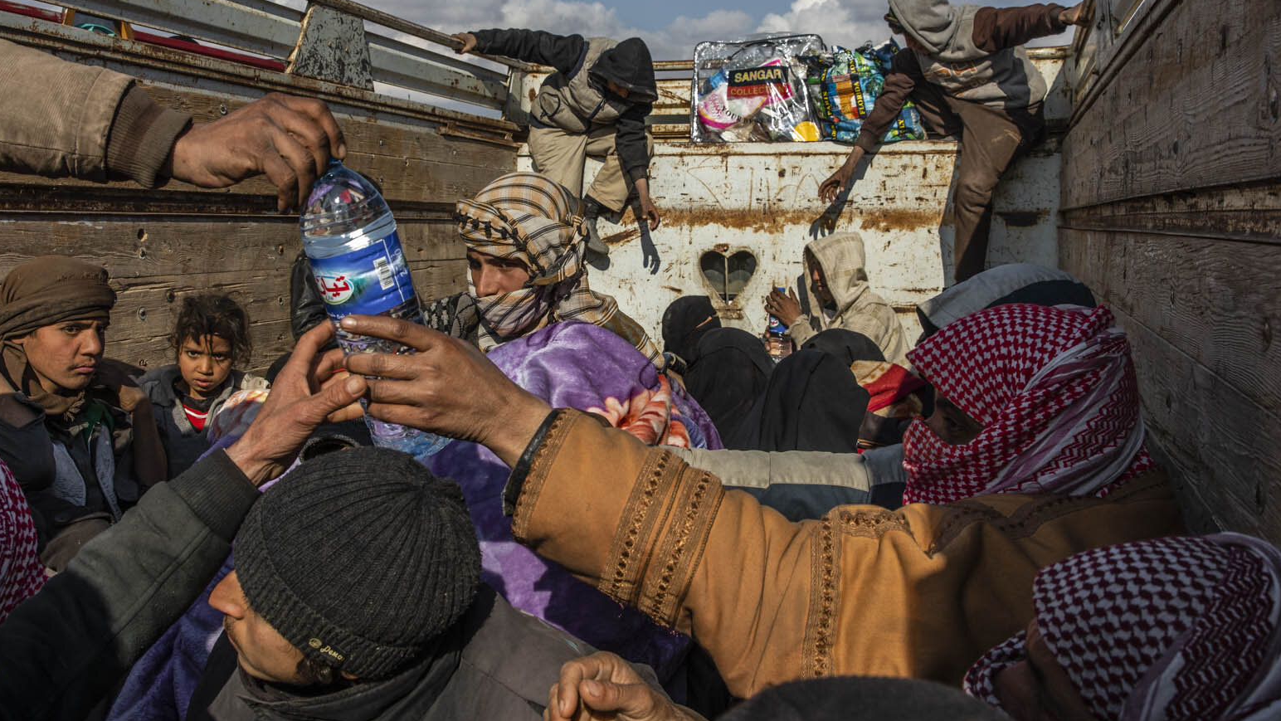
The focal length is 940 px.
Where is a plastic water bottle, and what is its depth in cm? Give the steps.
Pixel: (362, 276)
Edges: (332, 167), (415, 455)
Apparent size = sqrt((415 - 332)**2 + (455 - 167)**2) = 300 px
Real size ~ 34.6 cm
Distance = focal length * real size / apparent size = 940 * 34.6 / 300 = 108.4 cm
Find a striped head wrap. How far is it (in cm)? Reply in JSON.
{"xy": [1201, 673], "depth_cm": 70.7}
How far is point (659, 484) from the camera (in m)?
0.964
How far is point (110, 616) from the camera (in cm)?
93.6
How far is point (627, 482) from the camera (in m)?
0.958
